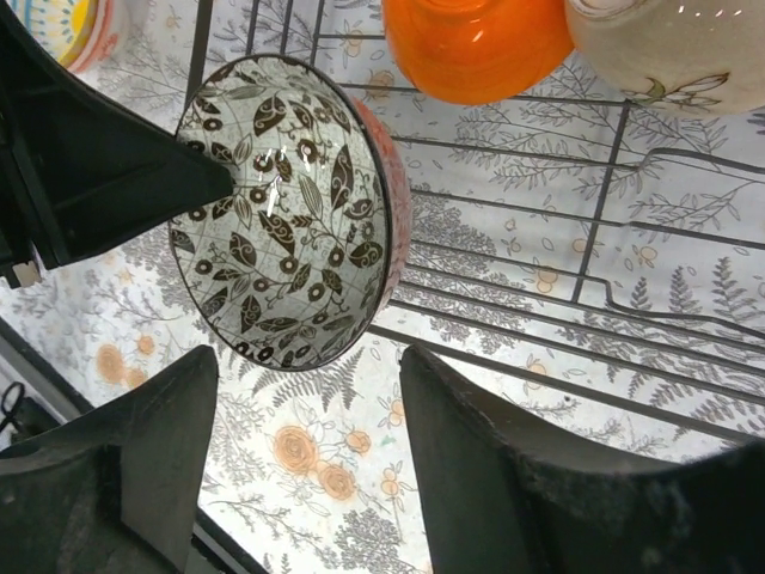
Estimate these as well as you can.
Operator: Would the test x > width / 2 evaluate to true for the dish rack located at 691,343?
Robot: yes
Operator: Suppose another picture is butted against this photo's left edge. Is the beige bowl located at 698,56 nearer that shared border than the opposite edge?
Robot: no
